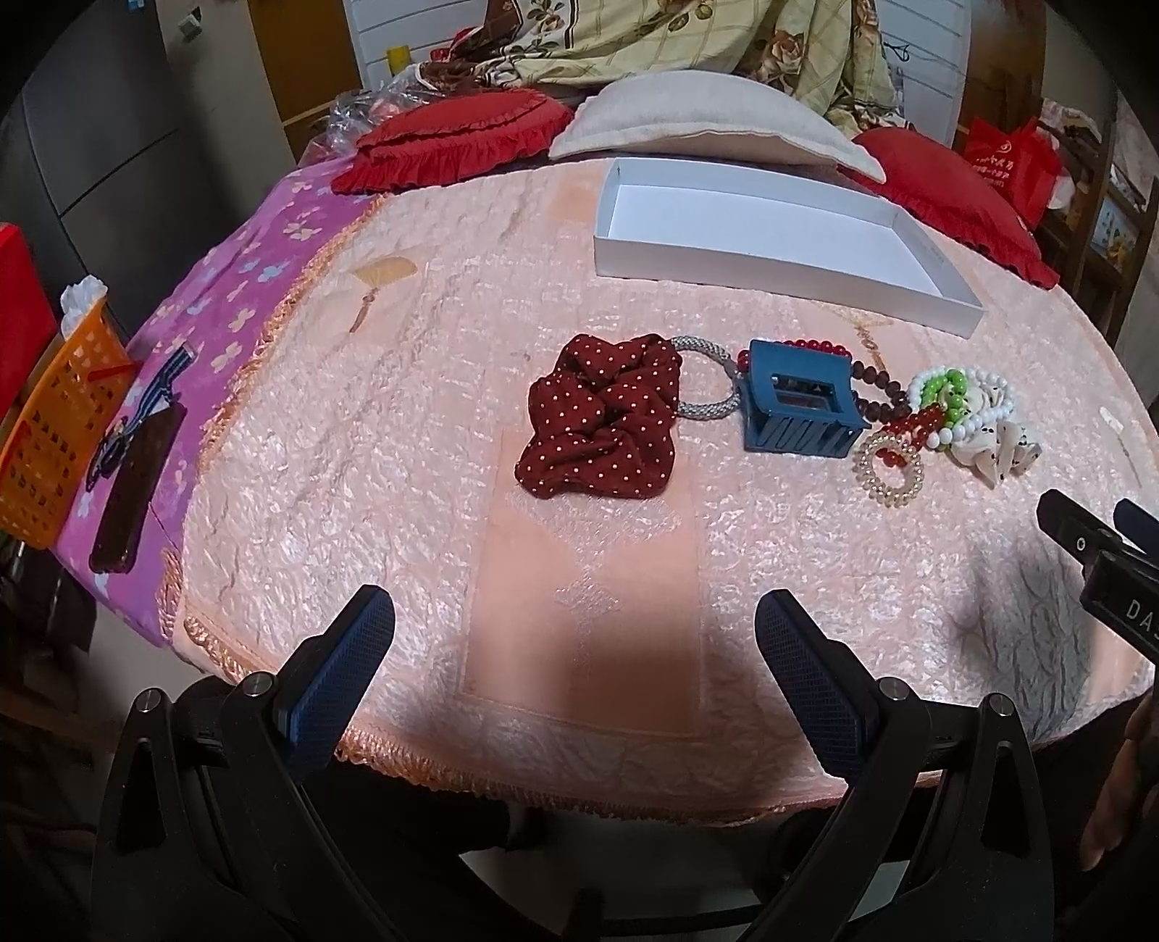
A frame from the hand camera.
Provide the 3D position vector of the dark red dotted scrunchie in the camera's frame, axes x right, y down, z forward, in inches.
[0.5, -0.9, 7.9]
